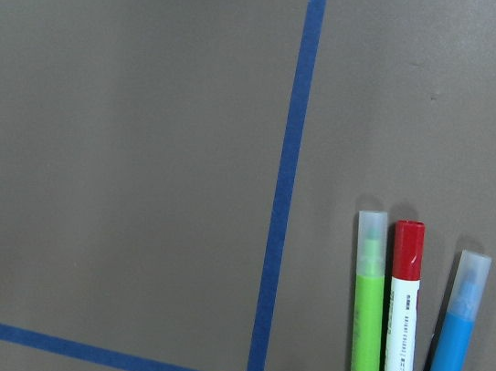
Quick one: depth of the blue pen near (473, 264)? -> From the viewpoint of this photo, the blue pen near (473, 264) is 22.6 centimeters away.
Measure the red cap near (408, 241) for me, longest side. -> The estimated length of the red cap near (408, 241) is 3.2 centimeters.
The red cap near (408, 241) is how far from the camera? -> In camera coordinates, the red cap near (408, 241) has a depth of 22.8 centimeters.
To grasp the red cap near (408, 241), what opening width is needed? -> Edge to edge, the red cap near (408, 241) spans 1.5 centimeters.
Between the blue pen near (473, 264) and the green pen near (372, 234), how far is it? -> As the crow flies, the green pen near (372, 234) to the blue pen near (473, 264) is 5.6 centimeters.
